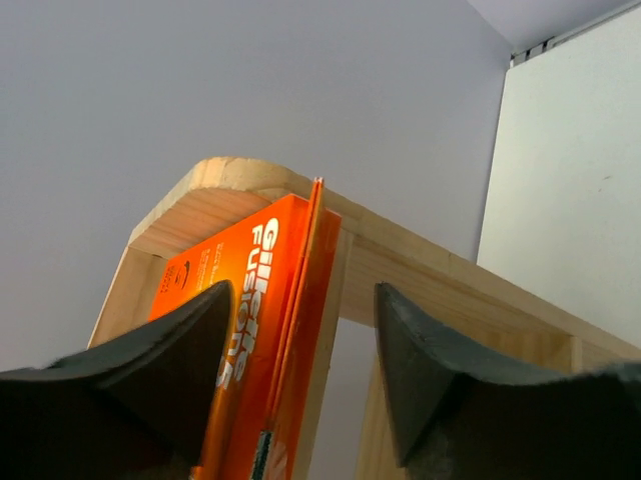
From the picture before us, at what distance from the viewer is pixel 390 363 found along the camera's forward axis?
0.114m

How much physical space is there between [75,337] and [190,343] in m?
0.309

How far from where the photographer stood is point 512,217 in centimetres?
59.1

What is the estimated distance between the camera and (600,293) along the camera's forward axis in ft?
1.498

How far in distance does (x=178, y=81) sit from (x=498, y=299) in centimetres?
36.1

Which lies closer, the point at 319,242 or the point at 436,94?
the point at 319,242

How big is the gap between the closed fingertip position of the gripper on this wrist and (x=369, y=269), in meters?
0.075

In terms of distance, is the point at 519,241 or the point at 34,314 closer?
the point at 34,314

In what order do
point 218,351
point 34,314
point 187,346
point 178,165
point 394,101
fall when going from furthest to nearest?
point 394,101 → point 178,165 → point 34,314 → point 218,351 → point 187,346

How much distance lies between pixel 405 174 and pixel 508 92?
29.8cm

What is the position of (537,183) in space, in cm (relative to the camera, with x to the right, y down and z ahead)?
(32.2, -9.0, 57.5)

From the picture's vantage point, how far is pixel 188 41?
40.7 centimetres

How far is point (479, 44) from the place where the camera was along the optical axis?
66.6 centimetres

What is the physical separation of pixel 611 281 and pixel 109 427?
1.776ft

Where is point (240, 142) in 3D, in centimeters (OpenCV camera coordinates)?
(-8.4, -11.1, 42.7)

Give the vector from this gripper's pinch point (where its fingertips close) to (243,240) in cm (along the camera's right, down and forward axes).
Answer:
(-2.7, -1.9, 2.1)

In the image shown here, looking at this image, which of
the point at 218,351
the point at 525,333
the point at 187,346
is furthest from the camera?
the point at 525,333

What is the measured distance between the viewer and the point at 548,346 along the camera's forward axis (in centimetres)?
27.9

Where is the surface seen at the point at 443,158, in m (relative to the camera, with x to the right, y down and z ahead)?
(0.190, -0.131, 0.599)

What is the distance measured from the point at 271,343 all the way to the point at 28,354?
30.7 centimetres

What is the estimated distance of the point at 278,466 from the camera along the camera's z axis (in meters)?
0.123

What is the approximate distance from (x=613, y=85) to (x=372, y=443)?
562 mm

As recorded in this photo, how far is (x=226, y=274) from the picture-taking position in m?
0.175

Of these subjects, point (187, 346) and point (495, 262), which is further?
point (495, 262)

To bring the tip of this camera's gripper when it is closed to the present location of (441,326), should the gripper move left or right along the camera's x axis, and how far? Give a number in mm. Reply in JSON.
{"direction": "right", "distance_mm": 36}

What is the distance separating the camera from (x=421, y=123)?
578 millimetres

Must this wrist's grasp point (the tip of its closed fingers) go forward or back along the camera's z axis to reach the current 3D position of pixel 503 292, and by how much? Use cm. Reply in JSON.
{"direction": "forward", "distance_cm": 7.9}
